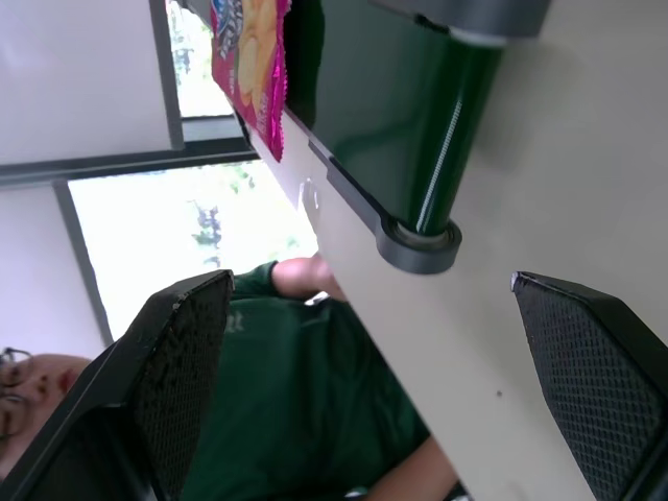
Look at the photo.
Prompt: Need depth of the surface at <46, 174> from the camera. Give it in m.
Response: The surface at <46, 174> sits about 0.882 m away.

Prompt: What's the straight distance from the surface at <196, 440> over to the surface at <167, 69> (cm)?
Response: I get 96.8 cm.

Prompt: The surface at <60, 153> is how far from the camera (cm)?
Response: The depth is 88.8 cm.

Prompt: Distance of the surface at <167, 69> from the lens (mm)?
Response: The depth is 878 mm.

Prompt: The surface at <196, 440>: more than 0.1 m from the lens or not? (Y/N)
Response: N

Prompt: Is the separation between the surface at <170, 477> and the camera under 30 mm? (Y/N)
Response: N

